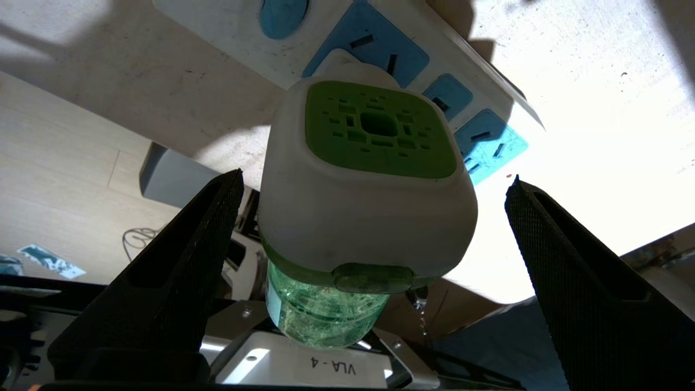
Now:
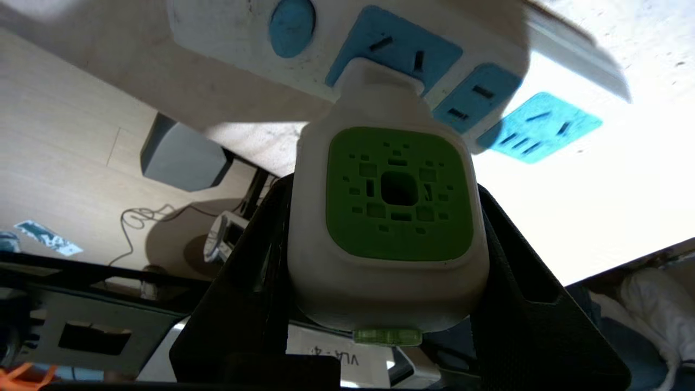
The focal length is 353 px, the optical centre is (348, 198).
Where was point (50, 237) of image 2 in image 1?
[53, 260]
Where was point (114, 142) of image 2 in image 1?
[114, 164]
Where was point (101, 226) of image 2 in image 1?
[103, 248]
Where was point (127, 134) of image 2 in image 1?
[126, 156]
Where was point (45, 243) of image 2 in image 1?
[48, 267]
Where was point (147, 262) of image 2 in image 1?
hidden
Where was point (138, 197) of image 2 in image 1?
[139, 218]
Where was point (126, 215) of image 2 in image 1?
[127, 235]
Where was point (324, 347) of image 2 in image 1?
[321, 357]
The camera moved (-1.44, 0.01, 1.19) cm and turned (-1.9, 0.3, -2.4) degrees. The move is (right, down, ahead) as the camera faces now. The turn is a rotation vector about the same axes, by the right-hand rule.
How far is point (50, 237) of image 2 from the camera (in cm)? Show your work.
Match in image 1: (53, 260)
Lens distortion: small
Corrected for the turn = (53, 260) rotated by (1.9, -0.3, 2.4) degrees = (49, 236)
Disparity in x = 49 - 50 = -1 px, too small to triangulate
Depth by eye: about 145.5 cm
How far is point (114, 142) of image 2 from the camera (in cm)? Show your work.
Match in image 1: (114, 164)
Lens distortion: small
Corrected for the turn = (114, 164) rotated by (1.9, -0.3, 2.4) degrees = (112, 142)
Disparity in x = 112 - 114 = -2 px, too small to triangulate
Depth by eye: about 112.2 cm
